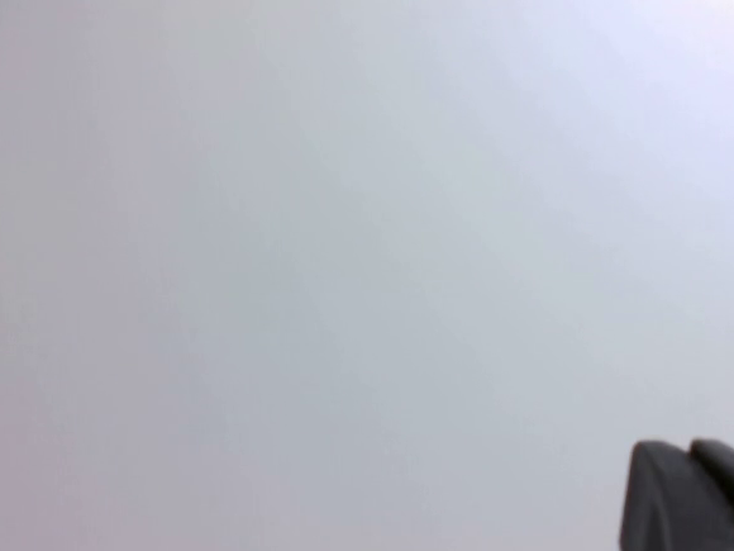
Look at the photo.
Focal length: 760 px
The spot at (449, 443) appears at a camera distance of 0.55m.
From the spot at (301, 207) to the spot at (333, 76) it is 0.10m.
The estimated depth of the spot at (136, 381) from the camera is 0.54m.
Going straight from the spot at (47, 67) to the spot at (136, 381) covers 0.23m.
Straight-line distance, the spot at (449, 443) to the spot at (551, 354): 0.10m.
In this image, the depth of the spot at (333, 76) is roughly 0.55m.
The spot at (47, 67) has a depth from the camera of 0.53m.
